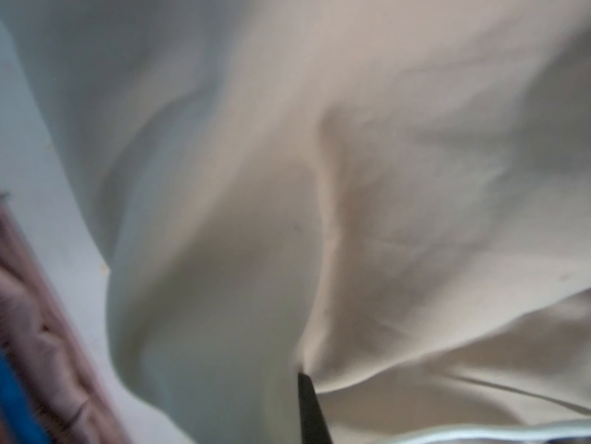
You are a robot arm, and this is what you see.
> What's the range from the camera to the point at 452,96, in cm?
8.7 centimeters
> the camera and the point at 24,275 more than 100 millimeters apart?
yes
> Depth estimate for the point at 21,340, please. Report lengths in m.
0.161 meters
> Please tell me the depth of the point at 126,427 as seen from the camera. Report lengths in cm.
17.0 centimeters
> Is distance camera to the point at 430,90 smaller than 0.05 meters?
no
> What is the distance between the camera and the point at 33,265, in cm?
15.0 centimeters
